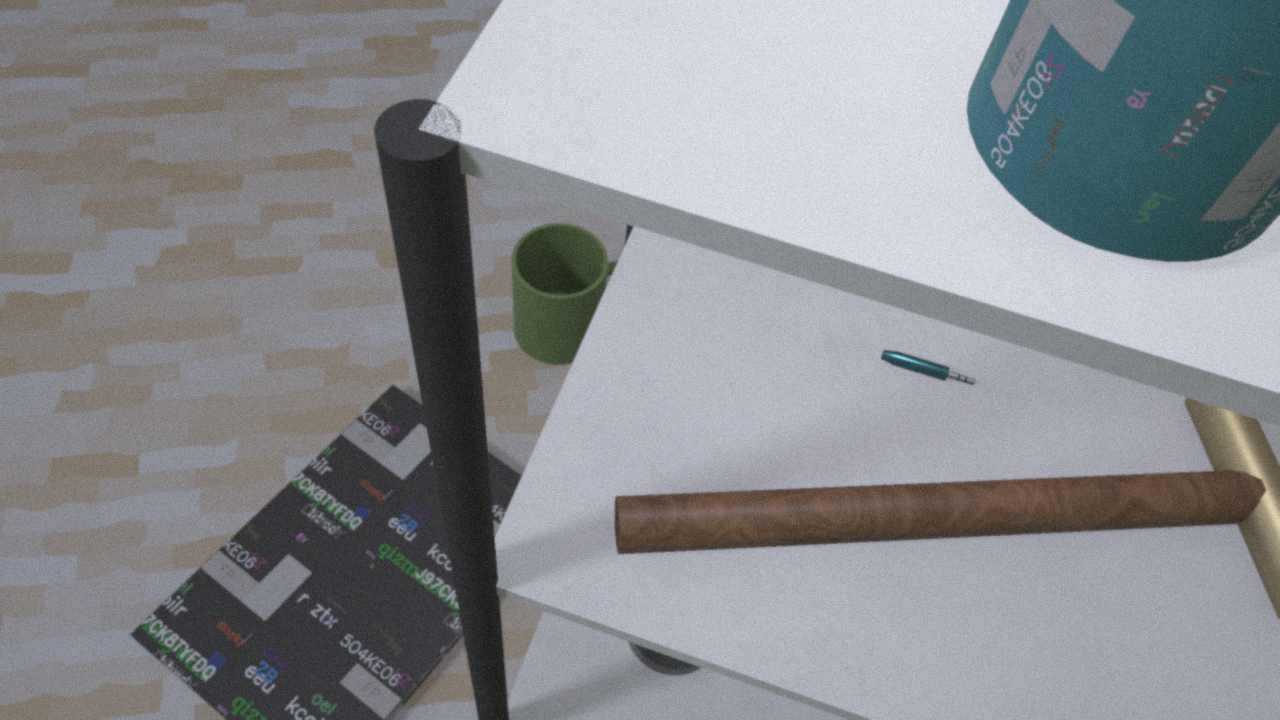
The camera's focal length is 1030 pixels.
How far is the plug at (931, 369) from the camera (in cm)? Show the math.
Actual span ≈ 4.7 cm
Endpoints: (882, 354), (974, 382)
Span in pixels = sqrt((974 - 882)^2 + (382 - 354)^2) = 96 px
Distance = focal length * actual span / span in pixels = 1030 * 4.7 / 96 = 50.4 cm
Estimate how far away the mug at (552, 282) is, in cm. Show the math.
Actual span ≈ 10.8 cm
Endpoints: (523, 350), (578, 226)
Span in pixels = sqrt((578 - 523)^2 + (350 - 226)^2) = 136 px
Distance = focal length * actual span / span in pixels = 1030 * 10.8 / 136 = 81.8 cm
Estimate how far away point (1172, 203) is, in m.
0.20
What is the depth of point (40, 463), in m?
0.74
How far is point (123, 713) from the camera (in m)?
0.65
